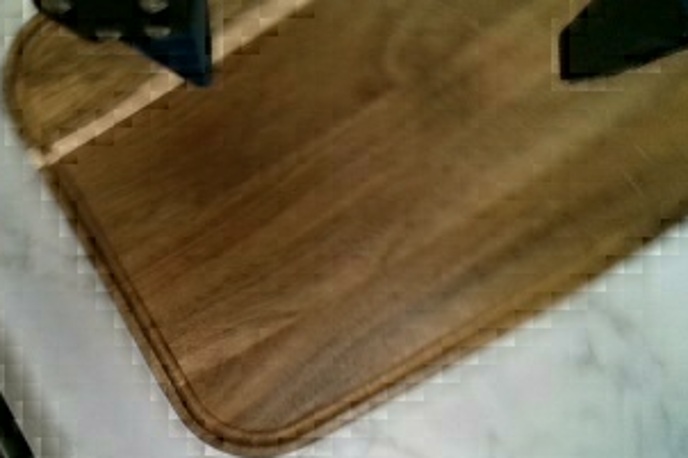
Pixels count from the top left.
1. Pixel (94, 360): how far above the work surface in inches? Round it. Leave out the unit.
0
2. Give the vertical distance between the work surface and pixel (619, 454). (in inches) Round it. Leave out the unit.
0
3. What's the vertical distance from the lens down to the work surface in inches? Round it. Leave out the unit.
17
